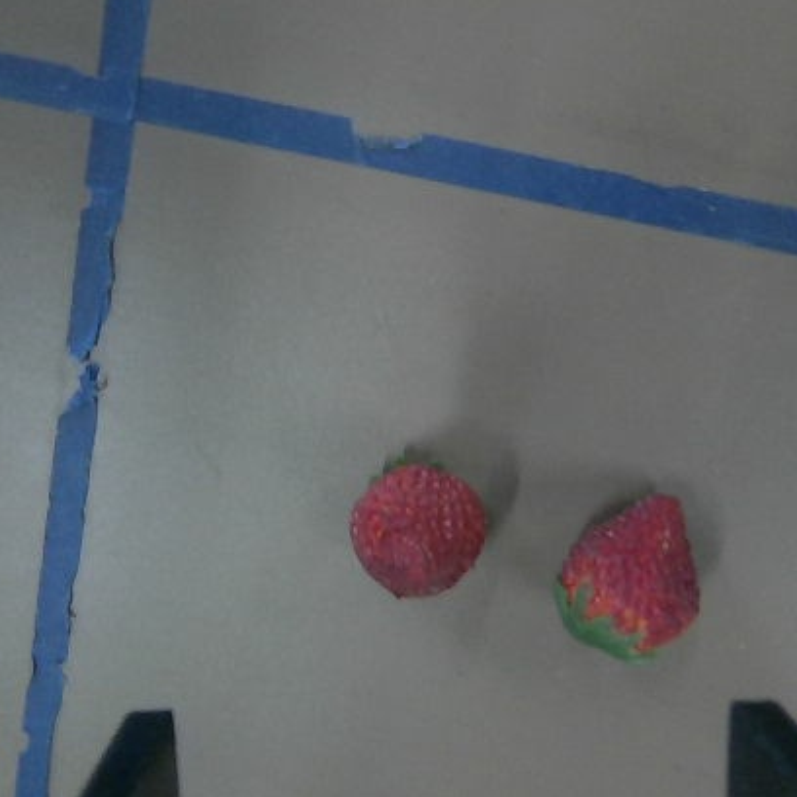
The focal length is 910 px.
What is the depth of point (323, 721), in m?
0.244
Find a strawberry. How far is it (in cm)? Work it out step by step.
Position in the image: (629, 594)
Endpoints: (611, 518), (642, 659)
Size in pixels = √((642 − 611)² + (659 − 518)²) = 144 px
Real size ≈ 3.2 cm
Depth = focal length × real size ÷ size in pixels = 910 × 3.2 ÷ 144 = 20.2 cm
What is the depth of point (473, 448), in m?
0.222
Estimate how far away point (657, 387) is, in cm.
21.5
